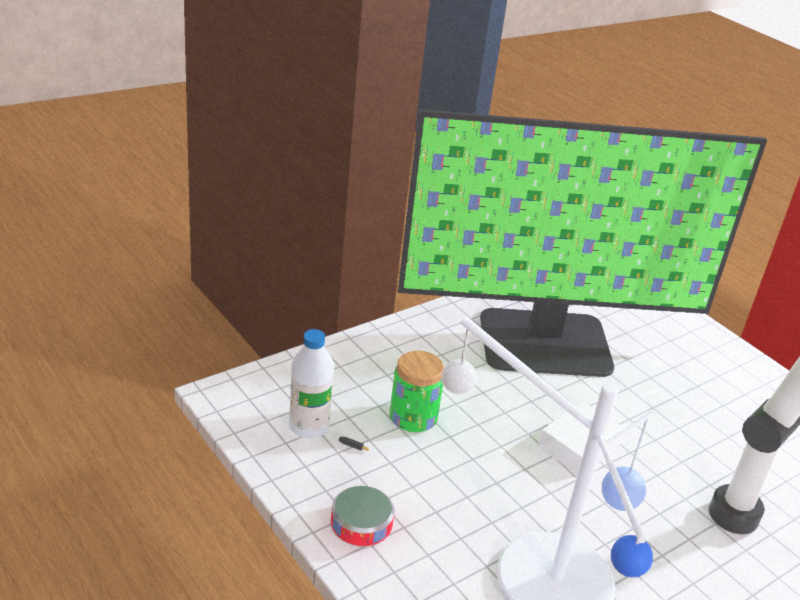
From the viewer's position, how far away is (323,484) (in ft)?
4.69

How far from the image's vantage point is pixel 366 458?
4.859 feet

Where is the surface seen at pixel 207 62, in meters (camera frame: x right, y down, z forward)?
(-0.531, -0.655, 2.777)

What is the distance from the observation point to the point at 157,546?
242.2 centimetres

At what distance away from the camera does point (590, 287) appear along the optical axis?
1683mm

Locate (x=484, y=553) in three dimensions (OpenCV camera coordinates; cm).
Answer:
(11.4, 34.1, 135.6)

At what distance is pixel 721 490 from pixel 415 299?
78.14 inches

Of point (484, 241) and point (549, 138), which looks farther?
point (484, 241)

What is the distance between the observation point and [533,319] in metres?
1.73

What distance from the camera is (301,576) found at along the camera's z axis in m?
2.39

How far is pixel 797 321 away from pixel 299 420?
1.77 meters

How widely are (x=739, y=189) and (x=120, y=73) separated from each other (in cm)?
344.7

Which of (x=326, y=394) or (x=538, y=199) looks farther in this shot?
(x=538, y=199)

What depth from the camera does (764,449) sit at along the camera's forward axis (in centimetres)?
134.0

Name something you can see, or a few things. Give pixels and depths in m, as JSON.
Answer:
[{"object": "ball", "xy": [458, 377], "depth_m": 1.209}]

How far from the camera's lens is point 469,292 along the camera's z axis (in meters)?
1.68

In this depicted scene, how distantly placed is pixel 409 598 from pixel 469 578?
0.288 ft

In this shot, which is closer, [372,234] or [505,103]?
[372,234]
